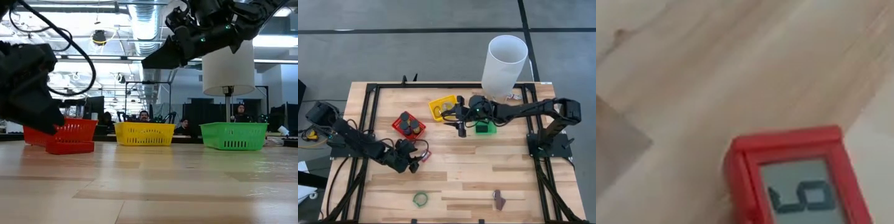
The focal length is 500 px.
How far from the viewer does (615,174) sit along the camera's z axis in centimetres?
14.4

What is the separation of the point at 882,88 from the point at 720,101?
6.2cm

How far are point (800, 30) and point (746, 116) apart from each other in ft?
0.150

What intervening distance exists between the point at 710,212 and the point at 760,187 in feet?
0.057

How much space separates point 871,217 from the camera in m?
0.142

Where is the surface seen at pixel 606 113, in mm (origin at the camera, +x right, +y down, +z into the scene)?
(-42, 1, 154)

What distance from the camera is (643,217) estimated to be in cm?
13.9

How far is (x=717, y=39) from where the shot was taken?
179mm

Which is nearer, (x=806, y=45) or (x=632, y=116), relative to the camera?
(x=632, y=116)

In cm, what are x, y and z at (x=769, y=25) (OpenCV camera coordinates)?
(0.9, -3.1, 18.9)

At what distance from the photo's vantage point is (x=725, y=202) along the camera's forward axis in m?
0.148

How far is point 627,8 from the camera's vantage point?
0.581 feet

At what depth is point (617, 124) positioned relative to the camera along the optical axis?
0.500 feet

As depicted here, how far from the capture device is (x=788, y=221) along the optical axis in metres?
0.137

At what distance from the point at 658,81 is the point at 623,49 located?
0.016 metres

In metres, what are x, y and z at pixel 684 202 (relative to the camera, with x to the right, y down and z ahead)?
(-0.018, 0.027, 0.144)

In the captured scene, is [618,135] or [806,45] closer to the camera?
[618,135]

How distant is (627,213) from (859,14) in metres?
0.121

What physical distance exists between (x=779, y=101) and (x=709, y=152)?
0.032m

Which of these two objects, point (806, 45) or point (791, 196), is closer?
point (791, 196)

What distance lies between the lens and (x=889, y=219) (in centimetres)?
15.8
